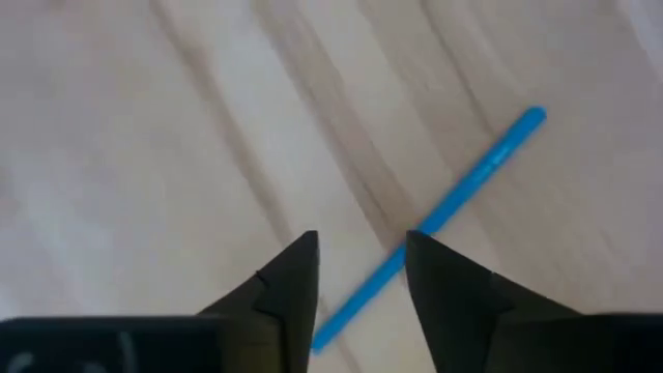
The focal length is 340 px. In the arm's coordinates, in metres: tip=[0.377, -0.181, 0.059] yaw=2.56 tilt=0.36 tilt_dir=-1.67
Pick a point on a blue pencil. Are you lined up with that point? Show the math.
Blue pencil: at (435, 224)
Going straight down, the gripper lands at: (376, 223)
Error right in the image ≈ 0.029 m
Error up in the image ≈ 0.000 m
Image right, in the arm's axes = (cos(yaw), sin(yaw)) = (cos(2.56), sin(2.56)) = (-0.836, 0.549)
Image up, in the arm's axes = (-sin(yaw), cos(yaw)) = (-0.549, -0.836)
Move = error right × image right + error up × image up = 0.029 × (-0.836, 0.549) + 0.000 × (-0.549, -0.836) = (-0.024, 0.016) m
Goal = tip + move = (0.377, -0.181) + (-0.024, 0.016) = (0.353, -0.165) m
Length of the move = √((-0.024)² + 0.016²) = 0.029 m
Lined up (within 0.02 m)? 0.029 ≥ 0.02, so no
